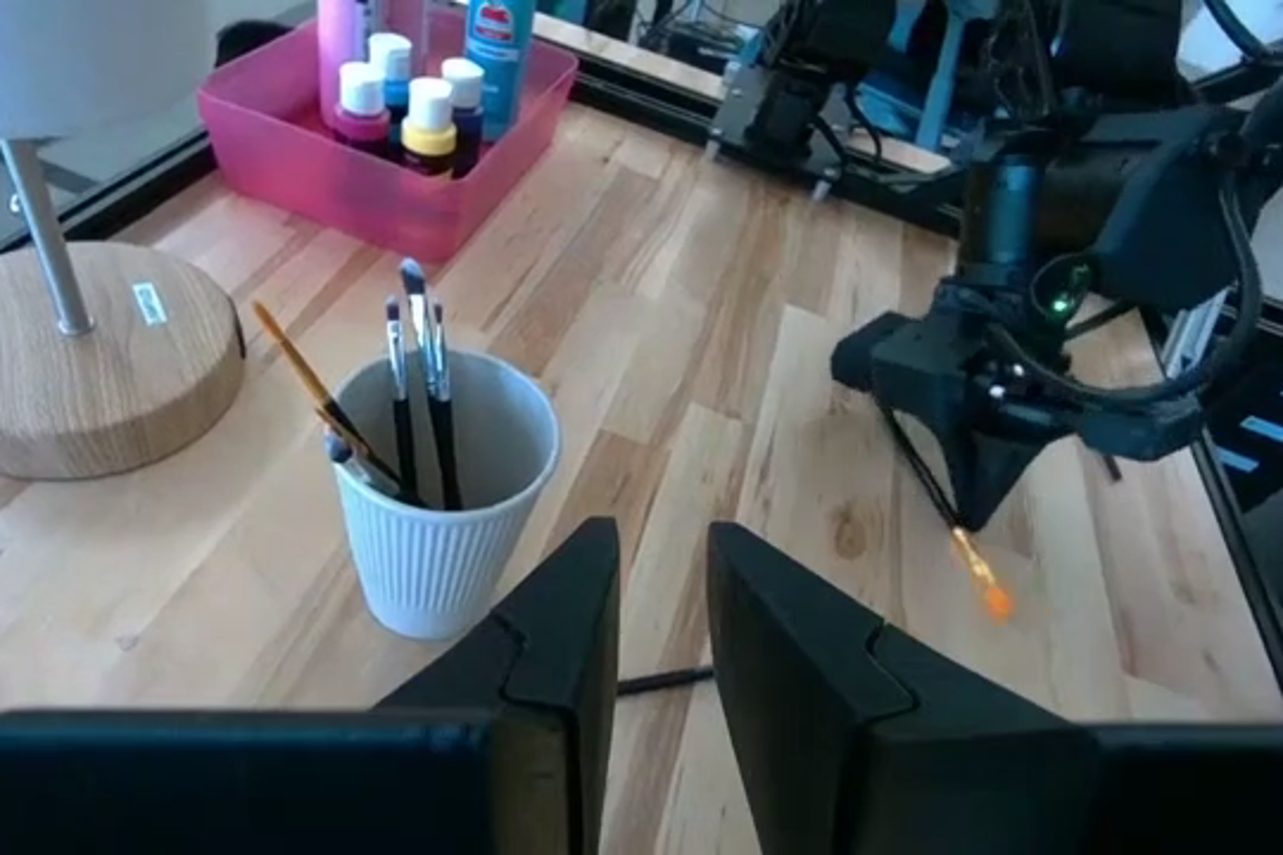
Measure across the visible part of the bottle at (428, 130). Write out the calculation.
True size ~ 5.6 cm
Edge pixels: (428, 79), (428, 174)
Size in the image = 174 - 79 = 95 px
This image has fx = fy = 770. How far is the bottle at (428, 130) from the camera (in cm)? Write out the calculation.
Distance from the camera = focal length * true size / size in the image = 770 * 5.6 / 95 = 45.4 cm
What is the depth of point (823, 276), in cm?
61.4
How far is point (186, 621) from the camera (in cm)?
31.7
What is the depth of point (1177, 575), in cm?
46.5
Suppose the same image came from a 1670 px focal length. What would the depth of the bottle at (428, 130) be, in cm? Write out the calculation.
Distance from the camera = focal length * true size / size in the image = 1670 * 5.6 / 95 = 98.4 cm
